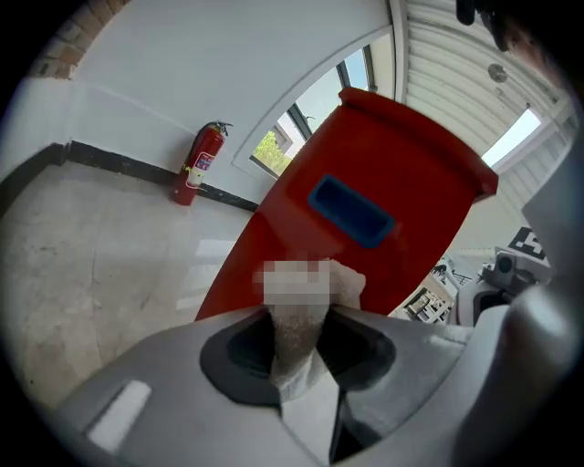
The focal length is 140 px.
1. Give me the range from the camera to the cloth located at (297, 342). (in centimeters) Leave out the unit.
7.7
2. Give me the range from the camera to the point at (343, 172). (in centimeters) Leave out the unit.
11.7
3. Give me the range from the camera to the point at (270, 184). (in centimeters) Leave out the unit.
120.6
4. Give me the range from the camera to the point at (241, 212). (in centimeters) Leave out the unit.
109.9
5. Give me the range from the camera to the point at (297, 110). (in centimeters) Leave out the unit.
110.5
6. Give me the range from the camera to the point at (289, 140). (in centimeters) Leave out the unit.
139.4
